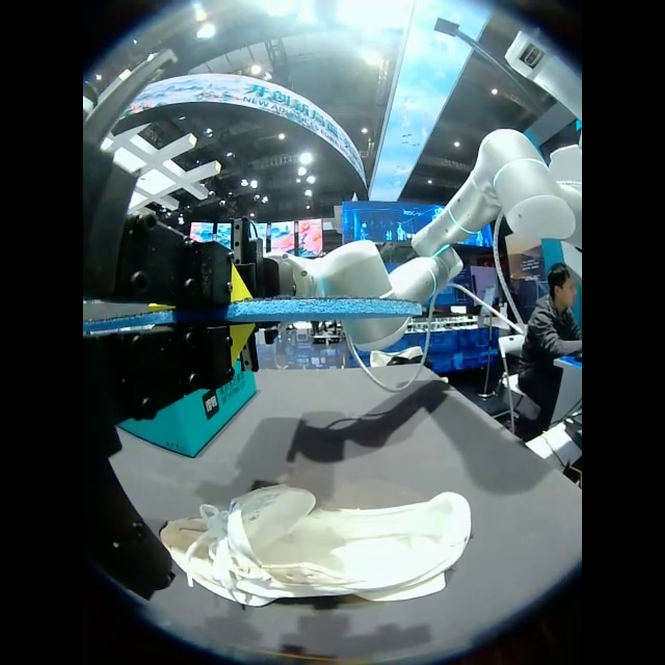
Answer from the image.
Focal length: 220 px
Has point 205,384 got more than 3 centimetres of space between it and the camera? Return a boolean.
true

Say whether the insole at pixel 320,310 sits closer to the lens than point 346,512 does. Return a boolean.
true

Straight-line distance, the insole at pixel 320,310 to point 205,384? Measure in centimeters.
5.6

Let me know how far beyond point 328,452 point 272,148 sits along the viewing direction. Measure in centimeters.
327.2

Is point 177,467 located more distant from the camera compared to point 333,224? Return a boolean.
false

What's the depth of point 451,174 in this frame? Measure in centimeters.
409.6

